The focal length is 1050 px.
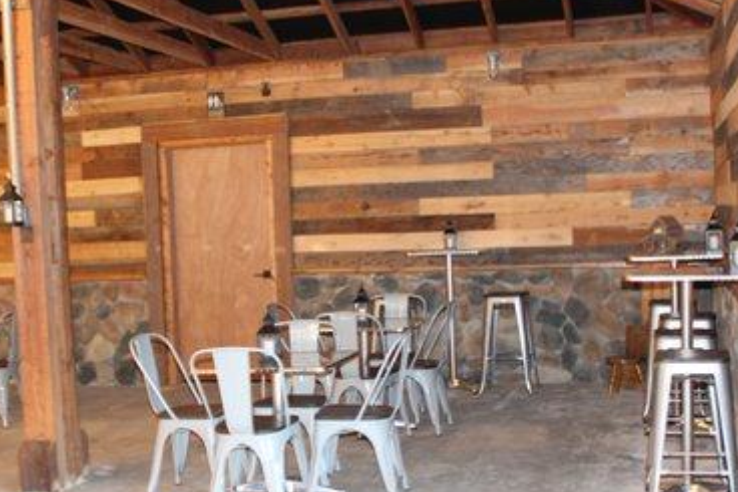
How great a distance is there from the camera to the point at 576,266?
835cm

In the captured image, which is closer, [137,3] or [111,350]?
[137,3]

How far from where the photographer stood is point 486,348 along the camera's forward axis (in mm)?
8168

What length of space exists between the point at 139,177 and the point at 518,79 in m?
3.42

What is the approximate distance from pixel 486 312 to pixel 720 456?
3760mm

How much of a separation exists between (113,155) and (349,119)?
7.26ft

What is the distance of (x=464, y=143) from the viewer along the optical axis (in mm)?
8587

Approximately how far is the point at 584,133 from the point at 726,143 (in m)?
1.85

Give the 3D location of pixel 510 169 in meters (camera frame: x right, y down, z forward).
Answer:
(1.14, -0.61, 8.49)

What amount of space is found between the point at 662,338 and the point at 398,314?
7.70 feet

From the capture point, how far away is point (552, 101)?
8.40 metres

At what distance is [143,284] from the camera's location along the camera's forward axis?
9.35 metres

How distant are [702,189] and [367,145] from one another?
8.83ft

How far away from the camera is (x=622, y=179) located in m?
8.28

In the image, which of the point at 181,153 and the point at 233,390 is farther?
the point at 181,153

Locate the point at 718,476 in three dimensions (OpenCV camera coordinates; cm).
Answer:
(157, 104, 471)

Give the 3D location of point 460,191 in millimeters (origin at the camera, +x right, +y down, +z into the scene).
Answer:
(744, -441, 8600)

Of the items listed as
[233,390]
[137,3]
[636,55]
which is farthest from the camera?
[636,55]

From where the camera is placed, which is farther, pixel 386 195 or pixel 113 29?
pixel 386 195

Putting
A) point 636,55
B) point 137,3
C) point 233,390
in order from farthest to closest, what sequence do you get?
1. point 636,55
2. point 137,3
3. point 233,390

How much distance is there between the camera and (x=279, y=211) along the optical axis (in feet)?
29.3

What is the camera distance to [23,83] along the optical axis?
5559 mm

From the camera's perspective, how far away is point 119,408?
26.6ft
